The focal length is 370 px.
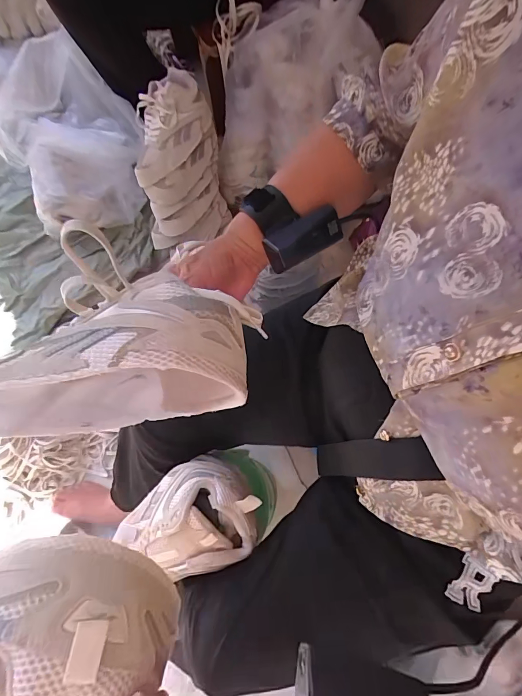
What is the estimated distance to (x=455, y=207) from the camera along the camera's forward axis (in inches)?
8.13

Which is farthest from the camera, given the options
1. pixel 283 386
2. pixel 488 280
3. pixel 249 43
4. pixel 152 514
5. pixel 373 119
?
pixel 249 43

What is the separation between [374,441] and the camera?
11.99 inches

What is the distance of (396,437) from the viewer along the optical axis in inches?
11.34

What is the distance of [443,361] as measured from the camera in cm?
20.2

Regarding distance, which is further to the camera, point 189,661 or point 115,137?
point 115,137

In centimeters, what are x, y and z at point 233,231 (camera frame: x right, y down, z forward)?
(-2.5, -10.8, 34.1)

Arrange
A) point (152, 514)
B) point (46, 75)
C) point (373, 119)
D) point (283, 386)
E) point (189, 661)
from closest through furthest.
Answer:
point (373, 119)
point (189, 661)
point (152, 514)
point (283, 386)
point (46, 75)

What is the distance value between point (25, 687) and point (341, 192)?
1.324ft

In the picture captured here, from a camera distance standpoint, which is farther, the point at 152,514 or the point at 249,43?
the point at 249,43

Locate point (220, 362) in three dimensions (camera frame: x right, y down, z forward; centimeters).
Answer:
(-2.5, 0.9, 23.1)

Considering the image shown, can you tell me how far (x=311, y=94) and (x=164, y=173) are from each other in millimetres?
397

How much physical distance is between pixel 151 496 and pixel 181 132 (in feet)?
2.260

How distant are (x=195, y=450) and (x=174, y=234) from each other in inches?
21.42

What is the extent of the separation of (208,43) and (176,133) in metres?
0.432

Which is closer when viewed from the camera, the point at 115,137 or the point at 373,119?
the point at 373,119

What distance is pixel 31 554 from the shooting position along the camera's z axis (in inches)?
8.71

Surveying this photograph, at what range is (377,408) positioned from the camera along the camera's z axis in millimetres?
301

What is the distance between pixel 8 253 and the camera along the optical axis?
1.061 metres

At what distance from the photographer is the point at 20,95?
0.969m

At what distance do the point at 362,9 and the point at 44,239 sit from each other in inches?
38.36

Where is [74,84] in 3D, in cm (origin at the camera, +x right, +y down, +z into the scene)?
(-52.0, -73.3, 102.6)

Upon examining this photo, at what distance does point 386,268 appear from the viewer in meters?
0.249
